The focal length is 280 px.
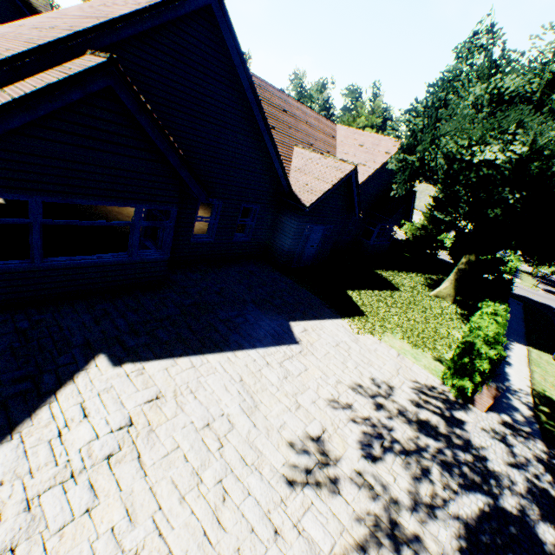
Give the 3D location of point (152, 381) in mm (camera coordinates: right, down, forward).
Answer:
(-2542, 2120, 5629)

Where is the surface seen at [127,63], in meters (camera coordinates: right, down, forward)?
(-3.50, -4.97, 6.46)

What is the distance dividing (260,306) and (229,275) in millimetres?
2188

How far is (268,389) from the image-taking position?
252 inches

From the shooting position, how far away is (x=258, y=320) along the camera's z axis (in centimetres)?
880

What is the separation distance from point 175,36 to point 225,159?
337 cm

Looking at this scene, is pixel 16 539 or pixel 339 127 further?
pixel 339 127

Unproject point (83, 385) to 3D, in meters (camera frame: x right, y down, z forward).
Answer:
(-3.57, 1.99, 5.11)

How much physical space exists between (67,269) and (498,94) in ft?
58.4

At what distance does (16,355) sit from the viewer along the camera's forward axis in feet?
17.1

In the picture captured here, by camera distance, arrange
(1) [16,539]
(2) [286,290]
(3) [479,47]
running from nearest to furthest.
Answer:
(1) [16,539]
(2) [286,290]
(3) [479,47]

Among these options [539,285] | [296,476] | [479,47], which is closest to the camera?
[296,476]

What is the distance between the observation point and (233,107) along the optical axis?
8.84 meters

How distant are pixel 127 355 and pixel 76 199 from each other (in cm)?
361

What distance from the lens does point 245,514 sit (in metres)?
4.13

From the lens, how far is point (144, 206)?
7.21 m

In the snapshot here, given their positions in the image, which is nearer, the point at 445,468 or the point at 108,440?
the point at 108,440

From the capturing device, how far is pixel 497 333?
9242 mm

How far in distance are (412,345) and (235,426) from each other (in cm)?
777

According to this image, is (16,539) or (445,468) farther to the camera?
(445,468)

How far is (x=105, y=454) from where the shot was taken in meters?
4.25

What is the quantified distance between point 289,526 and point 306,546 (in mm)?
326

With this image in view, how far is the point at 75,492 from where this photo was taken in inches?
148
